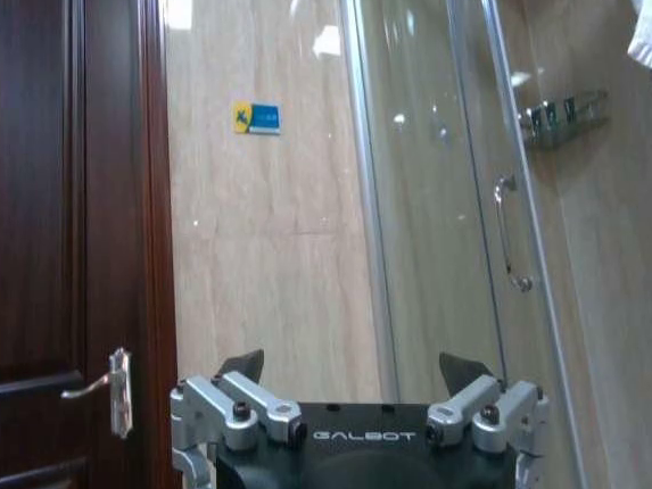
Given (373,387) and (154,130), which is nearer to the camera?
(154,130)

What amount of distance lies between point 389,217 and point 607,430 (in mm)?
977

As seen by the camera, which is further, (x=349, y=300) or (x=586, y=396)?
(x=586, y=396)

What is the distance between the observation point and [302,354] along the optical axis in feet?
2.977

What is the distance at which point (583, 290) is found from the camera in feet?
4.354

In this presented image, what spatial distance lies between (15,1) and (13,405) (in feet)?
2.293

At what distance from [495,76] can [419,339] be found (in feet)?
1.528

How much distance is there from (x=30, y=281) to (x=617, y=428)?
171.3 centimetres

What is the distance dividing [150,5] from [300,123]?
41.8cm

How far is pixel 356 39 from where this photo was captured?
43.14 inches

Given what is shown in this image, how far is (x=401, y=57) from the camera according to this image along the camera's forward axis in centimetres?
95.9

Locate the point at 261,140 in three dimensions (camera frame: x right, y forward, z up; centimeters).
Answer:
(-16.9, 96.1, 20.3)

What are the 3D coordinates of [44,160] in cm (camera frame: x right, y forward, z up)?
(-64.8, 85.6, 14.5)

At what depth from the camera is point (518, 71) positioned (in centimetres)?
143.1

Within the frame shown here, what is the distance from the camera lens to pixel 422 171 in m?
0.873

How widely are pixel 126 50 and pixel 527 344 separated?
105.1 cm

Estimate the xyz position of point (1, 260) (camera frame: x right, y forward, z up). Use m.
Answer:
(-0.694, 0.798, -0.026)

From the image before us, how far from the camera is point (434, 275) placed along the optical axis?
2.736 feet

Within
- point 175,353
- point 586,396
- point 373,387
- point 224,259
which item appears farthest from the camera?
point 586,396

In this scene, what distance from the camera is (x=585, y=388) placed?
128.2 centimetres

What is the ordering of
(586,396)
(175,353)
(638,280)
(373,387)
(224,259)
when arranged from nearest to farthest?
(175,353), (224,259), (373,387), (638,280), (586,396)

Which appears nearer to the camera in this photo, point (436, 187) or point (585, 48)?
point (436, 187)

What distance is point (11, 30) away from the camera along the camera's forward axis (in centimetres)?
87.3
